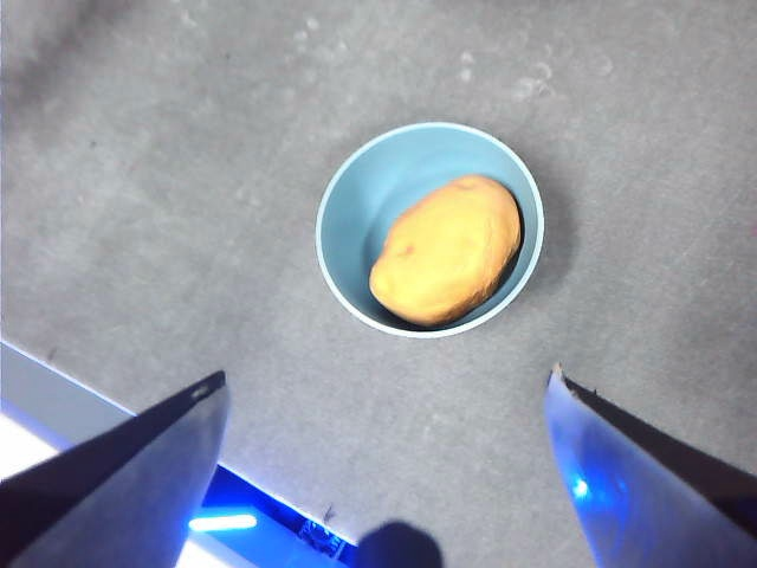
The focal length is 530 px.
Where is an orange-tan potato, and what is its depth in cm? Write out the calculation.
Position in the image: (448, 251)
Edges: (406, 319), (489, 179)
Size in pixels = sqrt((489 - 406)^2 + (319 - 179)^2) = 163 px
Actual size: about 9.1 cm
Distance = focal length * actual size / size in pixels = 530 * 9.1 / 163 = 29.6 cm
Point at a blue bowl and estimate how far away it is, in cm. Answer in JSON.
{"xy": [345, 212], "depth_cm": 31.2}
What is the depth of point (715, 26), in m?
0.340
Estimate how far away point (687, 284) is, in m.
0.302
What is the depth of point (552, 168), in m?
0.336
